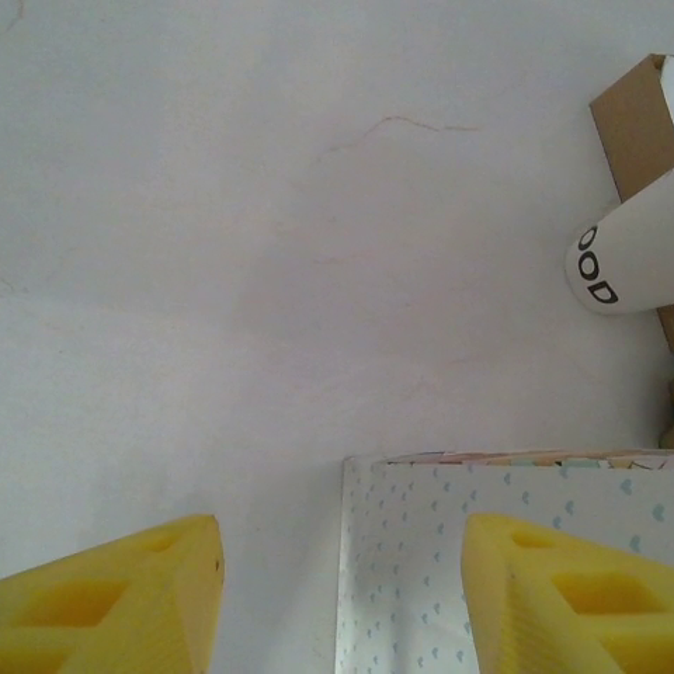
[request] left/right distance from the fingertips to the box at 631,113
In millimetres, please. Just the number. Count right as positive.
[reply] +213
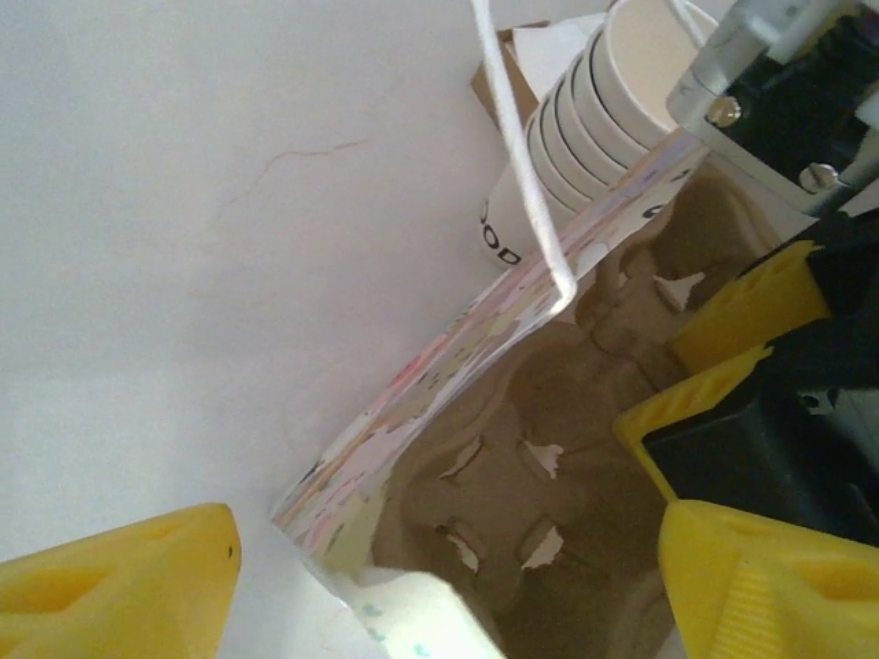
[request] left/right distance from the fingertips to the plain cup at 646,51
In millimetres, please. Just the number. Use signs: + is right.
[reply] +95
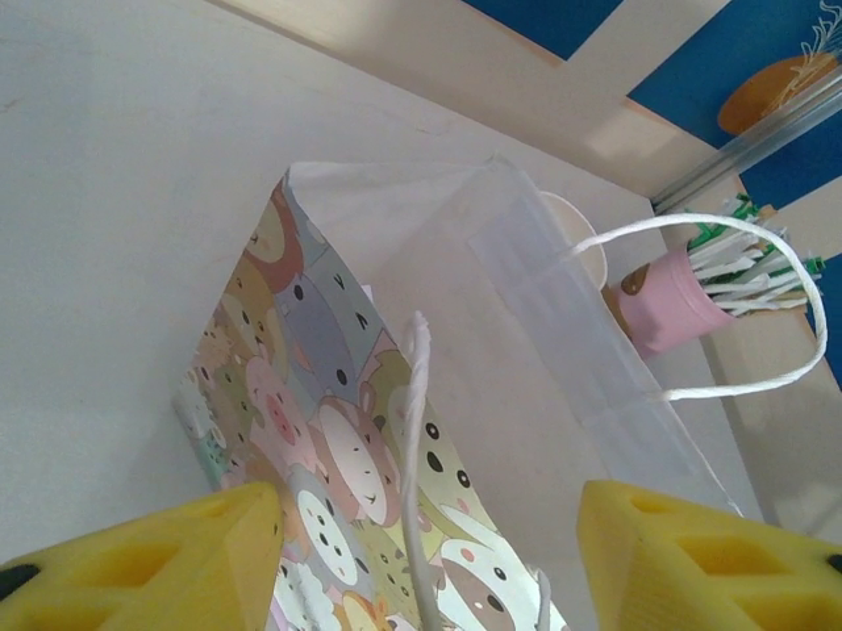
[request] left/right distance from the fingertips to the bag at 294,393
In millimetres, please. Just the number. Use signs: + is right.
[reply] -53
